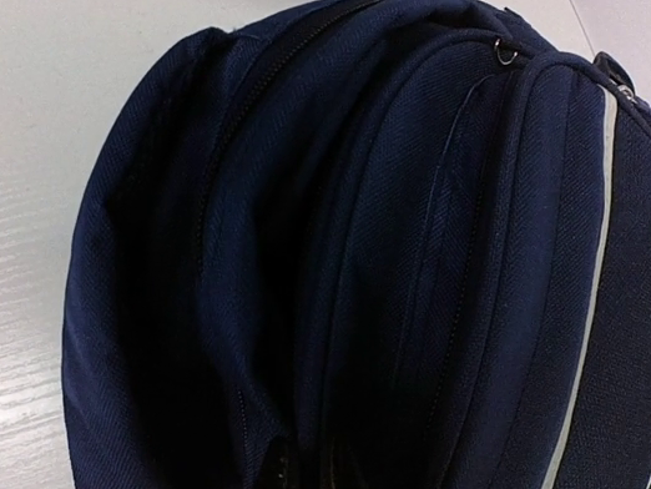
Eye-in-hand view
Should the zipper near (x=328, y=19) go down or up in the frame in order to reach the navy bag near (x=397, y=272)?
down
As pictured, are the gripper fingers to the left or the right of the navy bag near (x=397, y=272)?
left
i'm wondering: would 1.1 inches forward take the fingertips past the zipper near (x=328, y=19)?
no
